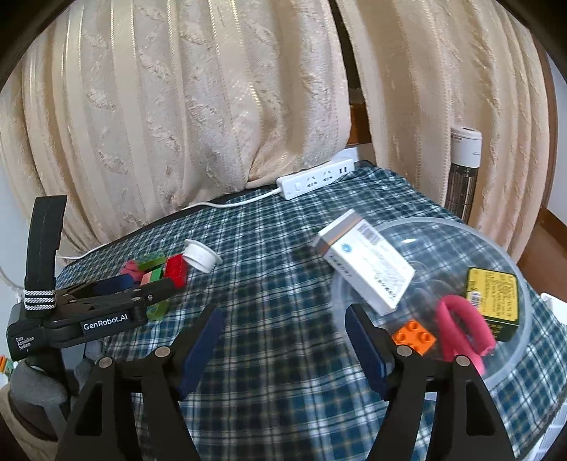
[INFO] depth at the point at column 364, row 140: 515 mm
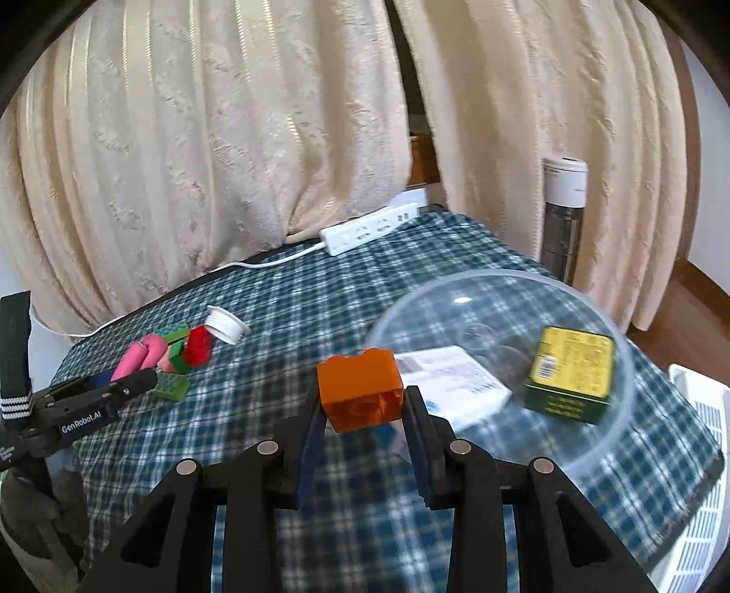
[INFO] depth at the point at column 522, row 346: 230 mm
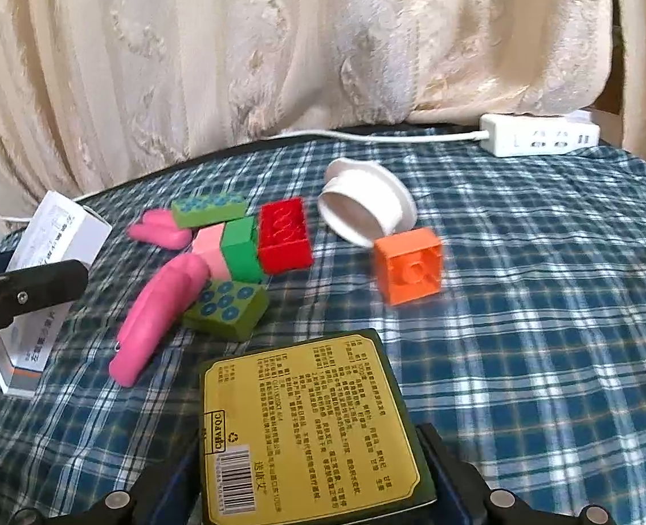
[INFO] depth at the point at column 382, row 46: 332 mm
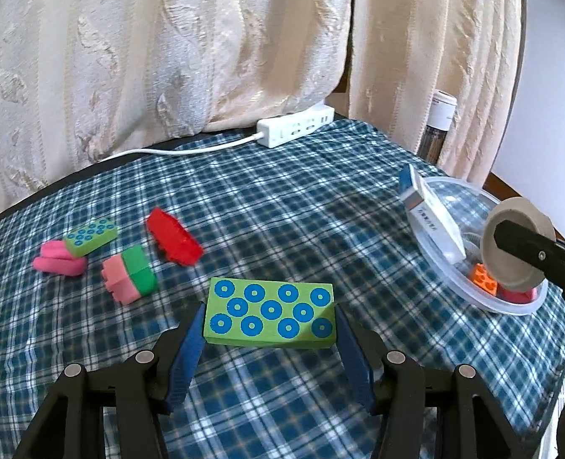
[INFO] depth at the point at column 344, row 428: 131 mm
